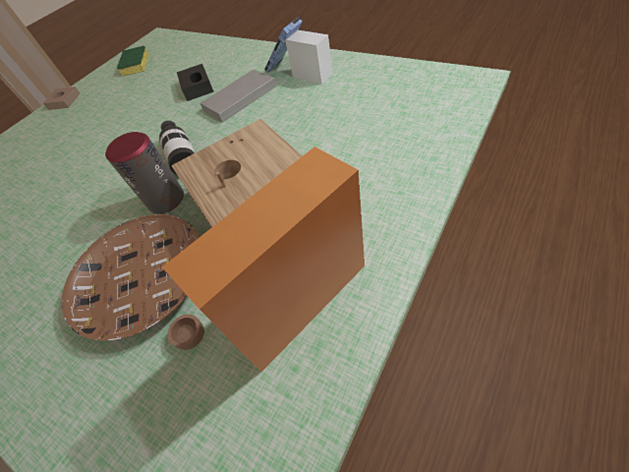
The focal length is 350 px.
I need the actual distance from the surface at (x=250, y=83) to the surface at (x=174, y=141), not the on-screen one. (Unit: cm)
24 cm

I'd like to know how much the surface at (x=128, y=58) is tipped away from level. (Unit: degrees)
0 degrees

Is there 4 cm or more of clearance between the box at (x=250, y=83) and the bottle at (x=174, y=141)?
Yes

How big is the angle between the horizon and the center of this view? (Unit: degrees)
53 degrees

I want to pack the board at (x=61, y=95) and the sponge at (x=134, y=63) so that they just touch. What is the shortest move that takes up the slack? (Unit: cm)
11 cm

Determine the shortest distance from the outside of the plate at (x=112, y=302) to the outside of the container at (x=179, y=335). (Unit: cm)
1 cm

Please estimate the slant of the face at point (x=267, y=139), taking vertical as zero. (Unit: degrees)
90 degrees

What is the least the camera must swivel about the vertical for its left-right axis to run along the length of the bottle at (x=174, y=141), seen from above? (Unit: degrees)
63 degrees

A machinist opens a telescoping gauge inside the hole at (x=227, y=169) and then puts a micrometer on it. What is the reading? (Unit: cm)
4 cm

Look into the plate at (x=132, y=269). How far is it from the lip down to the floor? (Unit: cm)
2 cm

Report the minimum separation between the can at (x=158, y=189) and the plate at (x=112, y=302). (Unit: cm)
2 cm

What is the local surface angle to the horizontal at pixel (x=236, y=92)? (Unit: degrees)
0 degrees

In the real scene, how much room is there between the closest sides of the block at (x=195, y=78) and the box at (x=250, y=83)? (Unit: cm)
4 cm

